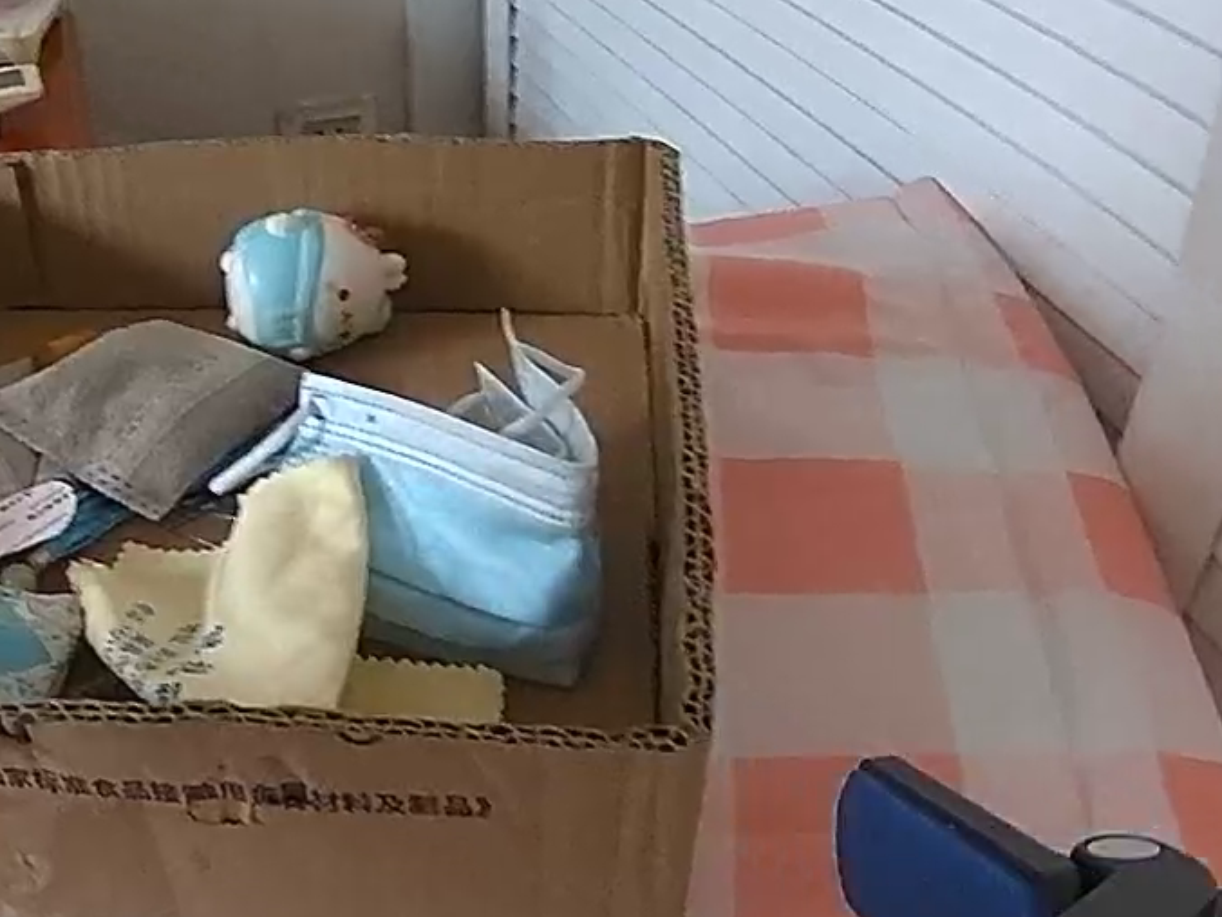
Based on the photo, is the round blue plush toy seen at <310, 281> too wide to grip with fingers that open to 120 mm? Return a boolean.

false

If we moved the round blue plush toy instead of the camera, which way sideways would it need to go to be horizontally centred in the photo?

right

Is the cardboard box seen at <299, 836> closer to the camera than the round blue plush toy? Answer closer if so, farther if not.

closer

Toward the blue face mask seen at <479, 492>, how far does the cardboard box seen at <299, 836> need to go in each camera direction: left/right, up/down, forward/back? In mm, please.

34 to the right; 59 up; 62 forward

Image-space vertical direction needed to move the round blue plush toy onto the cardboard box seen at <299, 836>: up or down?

down

